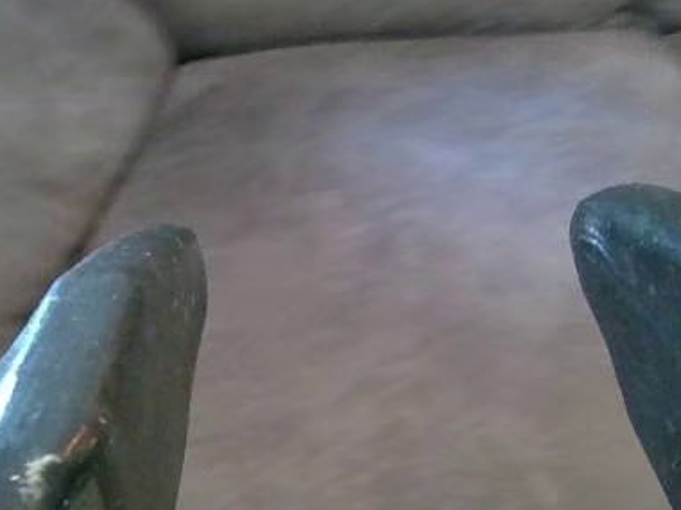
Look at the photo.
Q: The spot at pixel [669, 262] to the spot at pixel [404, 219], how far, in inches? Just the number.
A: 15.3
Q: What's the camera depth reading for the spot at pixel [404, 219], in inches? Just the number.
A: 18.2
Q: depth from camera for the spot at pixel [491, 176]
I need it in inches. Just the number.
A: 19.3
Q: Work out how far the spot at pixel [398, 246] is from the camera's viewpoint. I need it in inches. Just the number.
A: 17.6
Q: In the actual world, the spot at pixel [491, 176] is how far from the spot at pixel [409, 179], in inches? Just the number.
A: 2.2
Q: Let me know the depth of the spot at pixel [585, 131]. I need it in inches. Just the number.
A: 20.9
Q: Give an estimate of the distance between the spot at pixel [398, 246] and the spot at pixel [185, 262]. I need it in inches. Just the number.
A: 14.4
